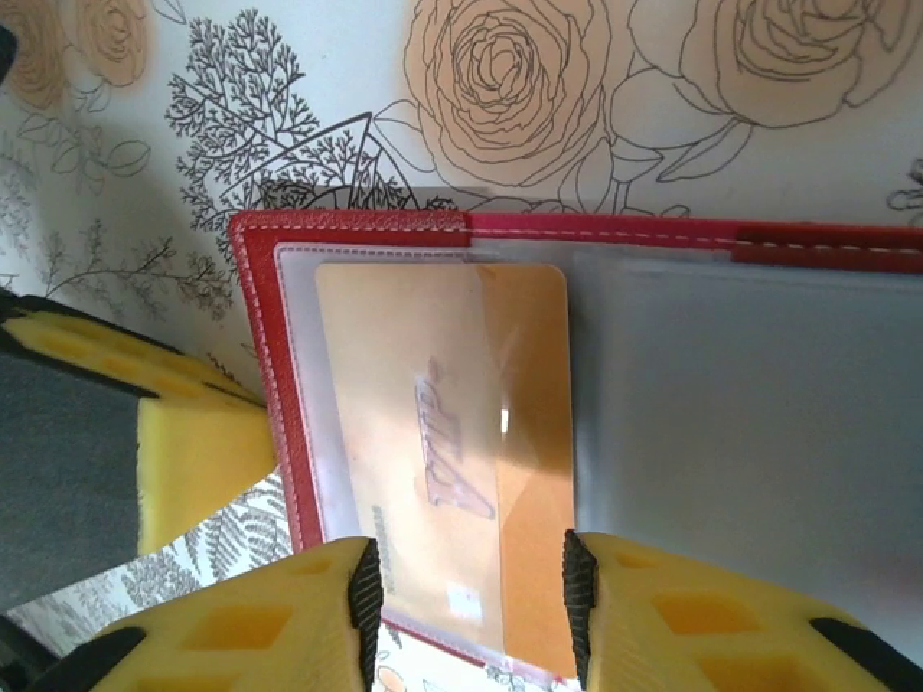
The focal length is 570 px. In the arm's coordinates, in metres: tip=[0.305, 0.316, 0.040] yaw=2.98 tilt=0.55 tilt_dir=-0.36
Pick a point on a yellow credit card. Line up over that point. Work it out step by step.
Yellow credit card: pixel (431, 418)
Where the gripper would land: (518, 506)
Error right in the picture: about -0.019 m
Error up in the picture: about 0.014 m
Picture right, in the arm's axes = (cos(yaw), sin(yaw)) = (cos(2.98), sin(2.98)) = (-0.987, 0.161)
Picture up, in the arm's axes = (-sin(yaw), cos(yaw)) = (-0.161, -0.987)
Move = error right * picture right + error up * picture up = -0.019 * (-0.987, 0.161) + 0.014 * (-0.161, -0.987) = (0.016, -0.017) m
New position = tip + move = (0.305, 0.316) + (0.016, -0.017) = (0.321, 0.299) m
Distance to move = sqrt(0.016^2 + (-0.017)^2) = 0.023 m
Already lined up (within 0.02 m)? 0.023 >= 0.02, so no
